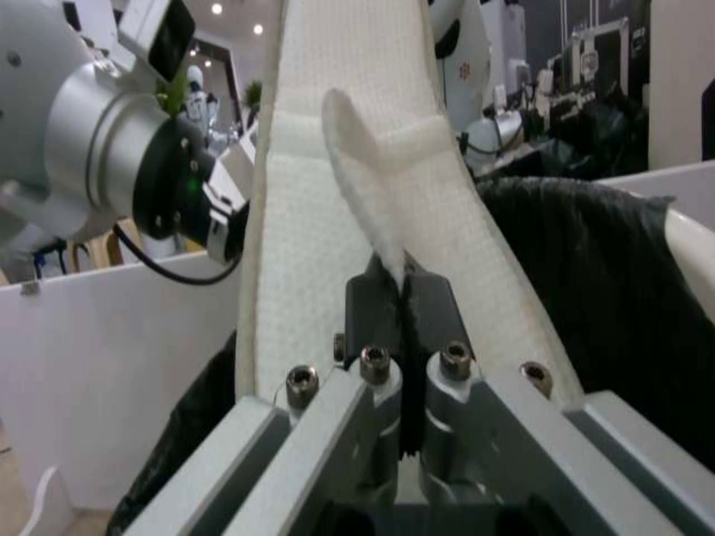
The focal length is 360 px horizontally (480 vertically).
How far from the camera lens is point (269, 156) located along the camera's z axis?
18.5 cm

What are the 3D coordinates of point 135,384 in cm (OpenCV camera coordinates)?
(-40.1, 15.6, 64.9)

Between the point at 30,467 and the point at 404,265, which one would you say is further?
the point at 30,467

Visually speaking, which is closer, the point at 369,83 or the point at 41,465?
the point at 369,83

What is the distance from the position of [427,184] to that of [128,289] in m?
0.600

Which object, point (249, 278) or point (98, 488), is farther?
point (98, 488)

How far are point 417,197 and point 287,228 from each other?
6.5 centimetres

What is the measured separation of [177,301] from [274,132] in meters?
0.492

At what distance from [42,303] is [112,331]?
14.7 centimetres

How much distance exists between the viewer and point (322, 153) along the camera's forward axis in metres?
0.180

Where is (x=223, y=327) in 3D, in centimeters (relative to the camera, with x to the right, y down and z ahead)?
(-21.8, 7.2, 58.9)

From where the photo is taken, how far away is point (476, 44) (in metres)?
0.944

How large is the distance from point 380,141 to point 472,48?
2.928 ft

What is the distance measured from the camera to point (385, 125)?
0.640 feet

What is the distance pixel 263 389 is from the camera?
5.41 inches

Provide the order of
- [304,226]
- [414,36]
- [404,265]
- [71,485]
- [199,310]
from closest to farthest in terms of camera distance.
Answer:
[404,265] → [304,226] → [414,36] → [199,310] → [71,485]

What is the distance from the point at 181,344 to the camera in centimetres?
61.0

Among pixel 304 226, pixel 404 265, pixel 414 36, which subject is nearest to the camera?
pixel 404 265

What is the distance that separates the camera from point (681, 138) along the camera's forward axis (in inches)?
46.55

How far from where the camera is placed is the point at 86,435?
2.311 feet

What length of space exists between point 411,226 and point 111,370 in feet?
2.266

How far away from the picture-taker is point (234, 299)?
0.576 m

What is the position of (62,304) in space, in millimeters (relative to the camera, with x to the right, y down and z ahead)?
(-528, 49, 645)
